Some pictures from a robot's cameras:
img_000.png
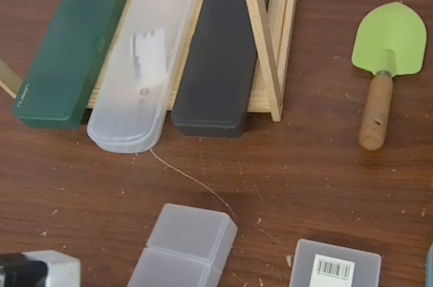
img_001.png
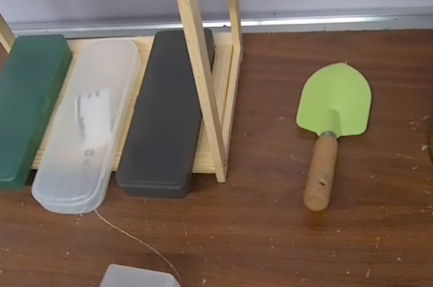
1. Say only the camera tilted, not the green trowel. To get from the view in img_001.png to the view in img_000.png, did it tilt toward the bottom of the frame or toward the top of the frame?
toward the bottom of the frame
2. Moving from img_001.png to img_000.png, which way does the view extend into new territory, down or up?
down
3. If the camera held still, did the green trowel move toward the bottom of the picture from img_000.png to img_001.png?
yes
